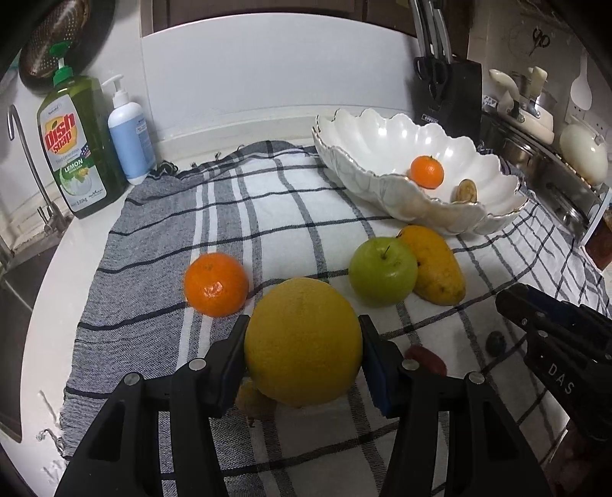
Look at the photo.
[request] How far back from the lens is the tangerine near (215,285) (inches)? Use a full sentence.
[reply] The distance between the lens and the tangerine near (215,285) is 5.5 inches.
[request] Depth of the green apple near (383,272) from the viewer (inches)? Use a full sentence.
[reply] The green apple near (383,272) sits 5.6 inches from the camera.
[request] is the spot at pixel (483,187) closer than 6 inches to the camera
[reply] nope
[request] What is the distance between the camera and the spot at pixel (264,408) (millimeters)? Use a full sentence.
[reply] The spot at pixel (264,408) has a depth from the camera of 105 millimeters.
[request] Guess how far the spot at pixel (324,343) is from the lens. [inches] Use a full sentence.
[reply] Relative to the camera, the spot at pixel (324,343) sits at a depth of 3.2 inches.
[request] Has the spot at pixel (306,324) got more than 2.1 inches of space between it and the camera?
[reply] yep
